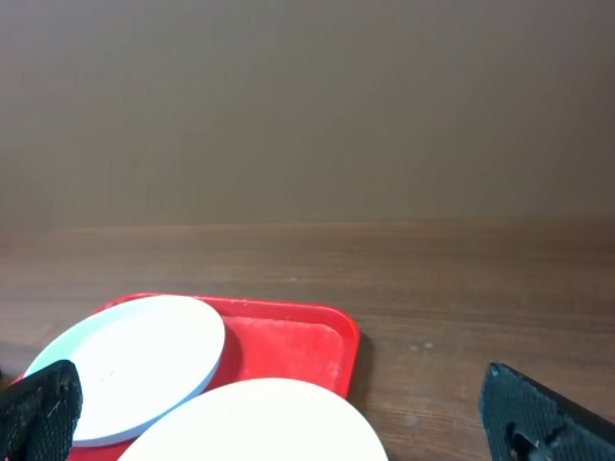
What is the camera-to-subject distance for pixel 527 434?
81 mm

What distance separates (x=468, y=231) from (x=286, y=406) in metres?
0.37

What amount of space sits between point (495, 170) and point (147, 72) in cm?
50.3

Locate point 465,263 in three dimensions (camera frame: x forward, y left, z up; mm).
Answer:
(491, -182, -38)

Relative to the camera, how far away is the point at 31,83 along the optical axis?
0.63 metres

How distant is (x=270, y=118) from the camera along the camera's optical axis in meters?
0.59

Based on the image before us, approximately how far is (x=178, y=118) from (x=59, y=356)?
0.37 meters

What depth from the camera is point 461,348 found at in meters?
0.36

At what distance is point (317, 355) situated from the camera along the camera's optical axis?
36.9 centimetres

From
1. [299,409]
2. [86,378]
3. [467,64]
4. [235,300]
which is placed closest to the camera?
[299,409]

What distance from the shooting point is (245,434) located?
0.957 feet

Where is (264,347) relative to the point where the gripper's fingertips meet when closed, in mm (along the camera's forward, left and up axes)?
(292, 34, -75)

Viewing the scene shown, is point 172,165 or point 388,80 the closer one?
point 388,80

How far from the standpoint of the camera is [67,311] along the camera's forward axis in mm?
483

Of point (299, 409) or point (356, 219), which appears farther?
point (356, 219)

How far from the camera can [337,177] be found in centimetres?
60.8

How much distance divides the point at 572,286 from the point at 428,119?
0.840ft

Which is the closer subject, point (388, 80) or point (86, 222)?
point (388, 80)

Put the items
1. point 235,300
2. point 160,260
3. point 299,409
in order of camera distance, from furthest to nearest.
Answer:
point 160,260 → point 235,300 → point 299,409

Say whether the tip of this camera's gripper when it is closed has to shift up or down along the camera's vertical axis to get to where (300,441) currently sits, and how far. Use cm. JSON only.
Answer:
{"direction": "down", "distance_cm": 10.9}

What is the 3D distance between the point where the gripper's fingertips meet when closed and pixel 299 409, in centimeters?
22.2

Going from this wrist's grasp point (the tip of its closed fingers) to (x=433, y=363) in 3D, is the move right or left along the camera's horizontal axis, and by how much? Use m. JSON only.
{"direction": "right", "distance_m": 0.111}

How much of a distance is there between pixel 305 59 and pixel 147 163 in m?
0.30

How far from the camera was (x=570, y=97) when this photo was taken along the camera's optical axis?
1.668 feet

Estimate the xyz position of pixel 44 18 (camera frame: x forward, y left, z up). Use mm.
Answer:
(580, 387, 312)

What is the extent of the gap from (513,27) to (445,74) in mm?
85

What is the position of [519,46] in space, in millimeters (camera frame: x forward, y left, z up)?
(494, -245, 213)
